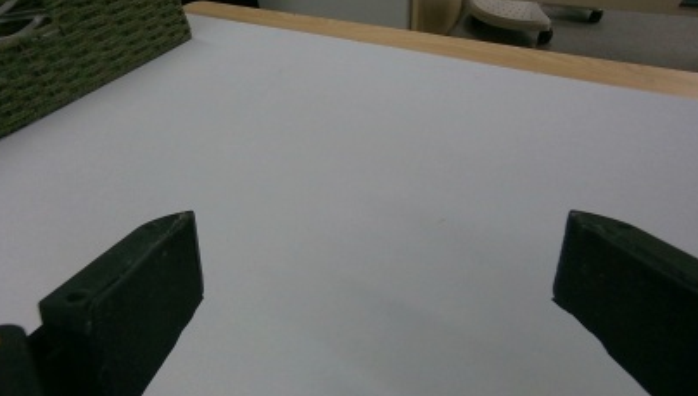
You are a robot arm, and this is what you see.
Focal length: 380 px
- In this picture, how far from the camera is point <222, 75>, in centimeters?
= 42.2
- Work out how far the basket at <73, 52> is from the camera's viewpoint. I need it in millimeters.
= 393
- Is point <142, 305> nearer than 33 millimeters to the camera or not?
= Nope
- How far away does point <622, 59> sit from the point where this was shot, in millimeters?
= 1491
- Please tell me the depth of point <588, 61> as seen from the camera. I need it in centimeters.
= 40.5
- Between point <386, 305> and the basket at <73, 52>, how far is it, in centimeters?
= 42.2
